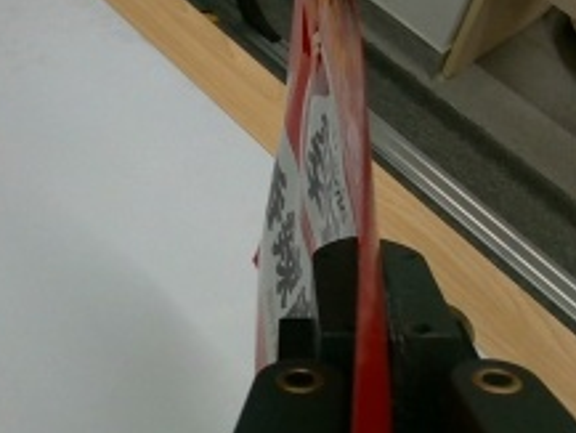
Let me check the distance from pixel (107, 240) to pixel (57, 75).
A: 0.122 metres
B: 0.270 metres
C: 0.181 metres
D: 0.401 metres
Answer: C
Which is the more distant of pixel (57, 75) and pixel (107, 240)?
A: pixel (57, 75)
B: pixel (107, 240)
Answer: A
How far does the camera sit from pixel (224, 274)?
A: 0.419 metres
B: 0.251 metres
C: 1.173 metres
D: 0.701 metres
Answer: A
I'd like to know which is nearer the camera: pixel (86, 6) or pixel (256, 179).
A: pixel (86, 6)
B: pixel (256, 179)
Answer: B
